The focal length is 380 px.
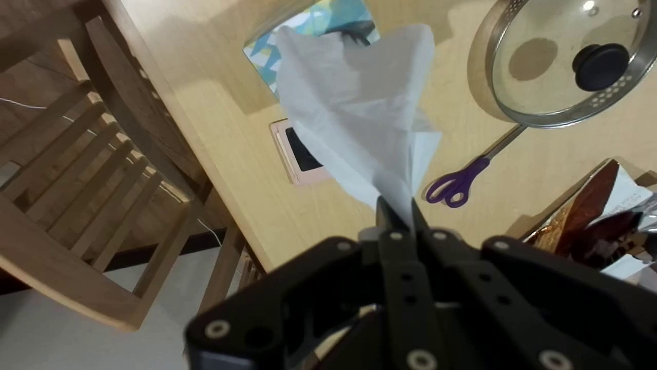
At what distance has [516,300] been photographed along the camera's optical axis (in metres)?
0.089

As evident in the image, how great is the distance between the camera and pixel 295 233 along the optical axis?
2.210 ft

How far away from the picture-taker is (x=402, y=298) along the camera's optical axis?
0.090 m

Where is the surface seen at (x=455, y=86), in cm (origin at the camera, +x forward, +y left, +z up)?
(50.6, -16.7, 13.4)

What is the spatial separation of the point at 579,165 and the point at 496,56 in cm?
25.9

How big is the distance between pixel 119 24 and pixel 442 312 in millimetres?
493

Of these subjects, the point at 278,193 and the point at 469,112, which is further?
the point at 278,193

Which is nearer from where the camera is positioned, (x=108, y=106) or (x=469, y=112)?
(x=469, y=112)

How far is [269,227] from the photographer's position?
0.661 m

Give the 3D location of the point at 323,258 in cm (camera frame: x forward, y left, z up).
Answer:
(11.3, 0.2, -2.2)

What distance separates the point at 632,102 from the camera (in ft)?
1.751

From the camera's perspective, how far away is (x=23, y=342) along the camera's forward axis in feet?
4.913

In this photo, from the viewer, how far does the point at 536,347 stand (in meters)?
0.072

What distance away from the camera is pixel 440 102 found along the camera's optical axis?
52.1 cm

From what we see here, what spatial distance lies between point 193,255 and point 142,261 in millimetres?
246

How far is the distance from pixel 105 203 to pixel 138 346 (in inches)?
36.65

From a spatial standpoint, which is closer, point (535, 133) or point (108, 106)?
point (535, 133)
